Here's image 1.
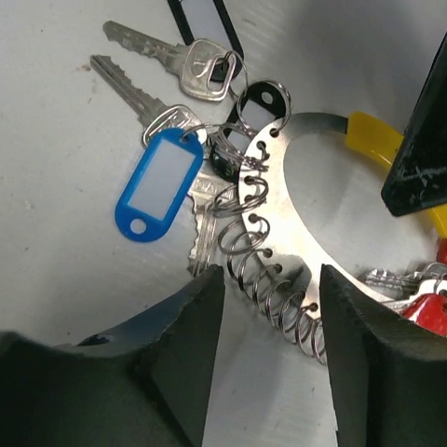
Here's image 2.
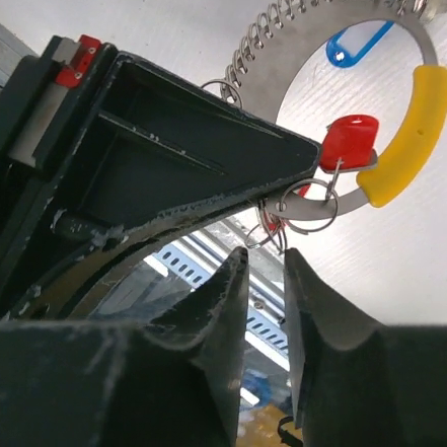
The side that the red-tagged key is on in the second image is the right.
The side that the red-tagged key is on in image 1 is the right.
